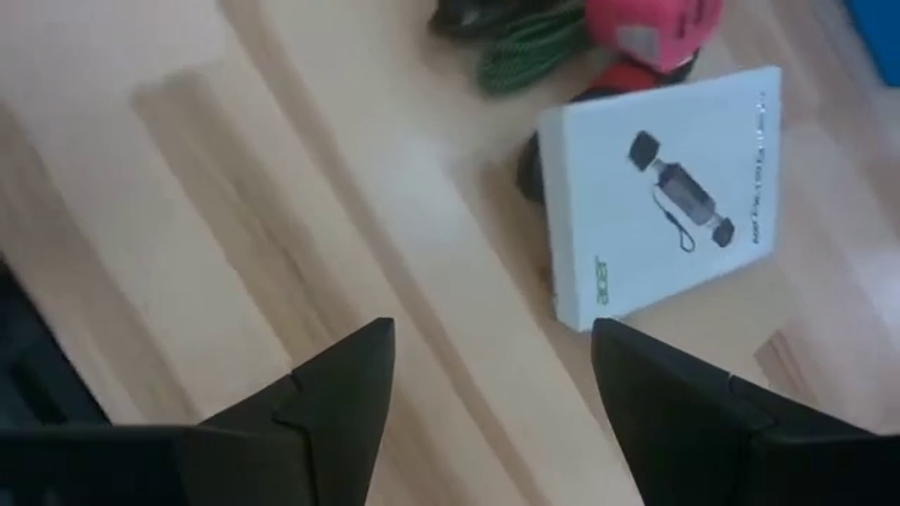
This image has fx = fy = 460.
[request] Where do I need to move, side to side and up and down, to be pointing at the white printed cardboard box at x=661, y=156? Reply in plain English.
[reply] For the TCP to aim directly at the white printed cardboard box, the required in-plane correction is 6.8 cm to the right and 3.0 cm up.
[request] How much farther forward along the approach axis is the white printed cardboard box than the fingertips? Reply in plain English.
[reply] Moving straight along its axis, the tool tip reaches the level of the white printed cardboard box after 7.9 cm.
